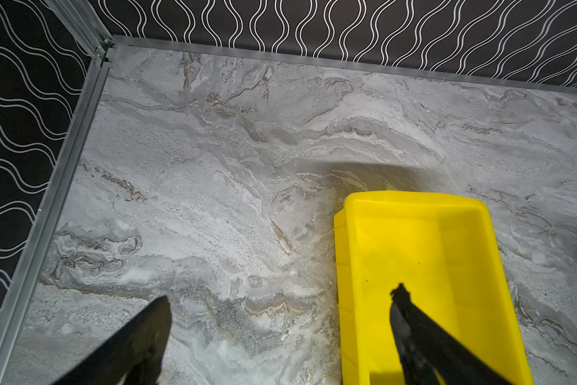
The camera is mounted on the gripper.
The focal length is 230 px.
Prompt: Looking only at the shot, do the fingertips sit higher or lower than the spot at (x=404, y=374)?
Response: higher

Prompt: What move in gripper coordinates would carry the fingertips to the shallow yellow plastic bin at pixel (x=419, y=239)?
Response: 19.9 cm right, 12.8 cm down, 20.1 cm forward

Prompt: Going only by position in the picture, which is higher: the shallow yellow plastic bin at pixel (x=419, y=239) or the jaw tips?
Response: the shallow yellow plastic bin at pixel (x=419, y=239)

